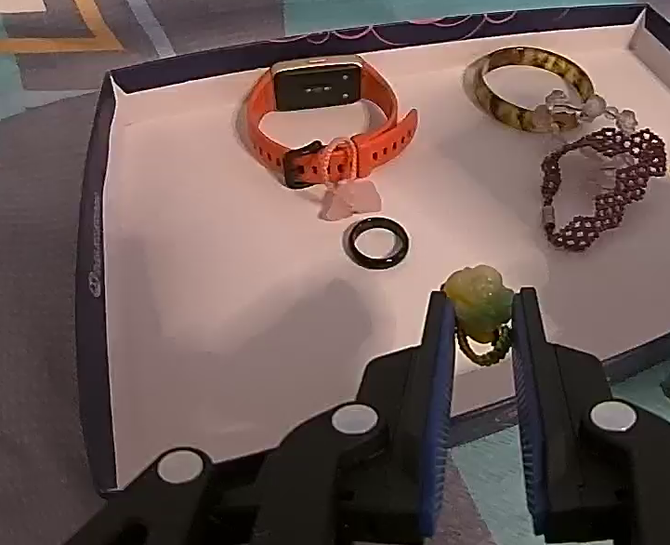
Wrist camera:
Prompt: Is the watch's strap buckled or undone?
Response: The strap is buckled into a loop.

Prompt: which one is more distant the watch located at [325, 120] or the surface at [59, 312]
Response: Looking at the watch located at [325, 120] and the surface at [59, 312], the one further back is the watch located at [325, 120].

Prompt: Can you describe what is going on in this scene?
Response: A black gripper with blue-edged jaws is at a beaded ring topped with a yellow-green ornament, over a shallow white-lined box. The box also holds a smartwatch or fitness band, a plain ring, a patterned bangle, a woven beaded bracelet and a few small beaded pieces. It rests on patterned fabric.

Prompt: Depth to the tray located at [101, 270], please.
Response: In camera coordinates, the tray located at [101, 270] has a depth of 18.7 cm.

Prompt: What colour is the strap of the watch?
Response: Orange-red

